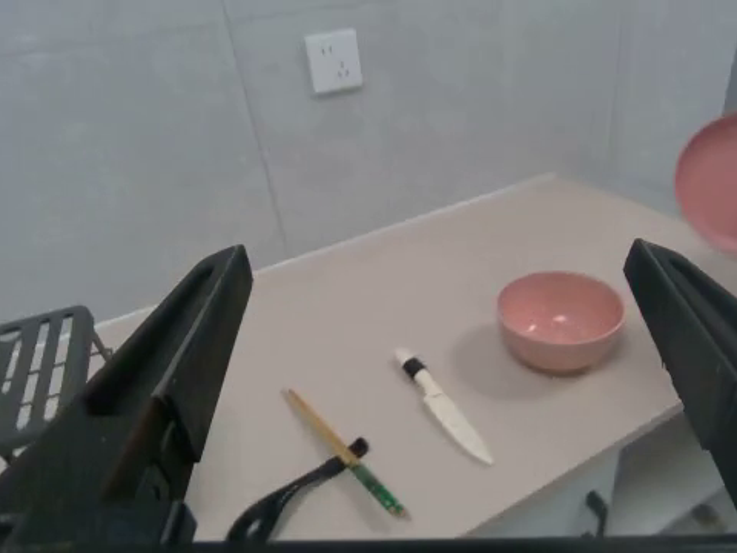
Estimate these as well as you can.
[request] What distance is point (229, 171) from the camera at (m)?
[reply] about 0.823 meters
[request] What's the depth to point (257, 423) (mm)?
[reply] about 602 millimeters
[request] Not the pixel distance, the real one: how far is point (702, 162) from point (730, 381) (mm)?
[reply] about 634 millimeters
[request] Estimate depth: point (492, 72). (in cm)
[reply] about 95.6 centimeters
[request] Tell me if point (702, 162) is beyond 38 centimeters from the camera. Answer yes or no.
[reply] yes
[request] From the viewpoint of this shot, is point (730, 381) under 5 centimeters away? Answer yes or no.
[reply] no
